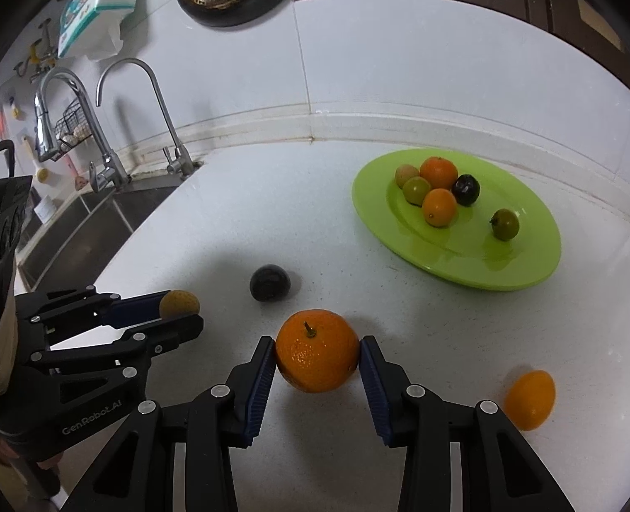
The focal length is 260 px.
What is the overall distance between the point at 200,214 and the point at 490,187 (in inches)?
13.43

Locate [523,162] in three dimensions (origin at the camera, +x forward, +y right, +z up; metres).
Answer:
(0.279, 0.322, 0.154)

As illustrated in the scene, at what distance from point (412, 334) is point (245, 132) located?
425mm

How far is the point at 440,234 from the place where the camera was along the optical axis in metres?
0.198

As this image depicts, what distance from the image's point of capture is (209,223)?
10.36 inches

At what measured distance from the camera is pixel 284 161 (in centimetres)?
34.6

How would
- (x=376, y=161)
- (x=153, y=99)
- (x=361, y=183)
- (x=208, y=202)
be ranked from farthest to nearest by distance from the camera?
(x=153, y=99) → (x=208, y=202) → (x=376, y=161) → (x=361, y=183)

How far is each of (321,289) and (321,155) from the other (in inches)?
9.05

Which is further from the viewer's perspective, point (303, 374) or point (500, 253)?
point (500, 253)

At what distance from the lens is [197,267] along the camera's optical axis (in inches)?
8.52

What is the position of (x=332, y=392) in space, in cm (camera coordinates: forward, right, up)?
(12.9, 1.0, -7.7)

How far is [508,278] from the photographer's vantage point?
14.4cm

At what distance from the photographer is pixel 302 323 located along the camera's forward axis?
105mm

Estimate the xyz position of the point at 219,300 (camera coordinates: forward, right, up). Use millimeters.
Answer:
(187, -74, -34)

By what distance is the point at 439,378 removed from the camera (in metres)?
0.124

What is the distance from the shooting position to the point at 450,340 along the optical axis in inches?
5.48

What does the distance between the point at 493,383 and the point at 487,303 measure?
60 millimetres

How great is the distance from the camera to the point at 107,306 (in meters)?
0.118

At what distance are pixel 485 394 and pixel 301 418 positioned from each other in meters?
0.110

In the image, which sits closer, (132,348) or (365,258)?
(132,348)

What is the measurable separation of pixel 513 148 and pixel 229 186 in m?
0.419

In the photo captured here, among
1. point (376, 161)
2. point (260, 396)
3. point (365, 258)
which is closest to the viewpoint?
point (260, 396)

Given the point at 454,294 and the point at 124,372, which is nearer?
the point at 124,372
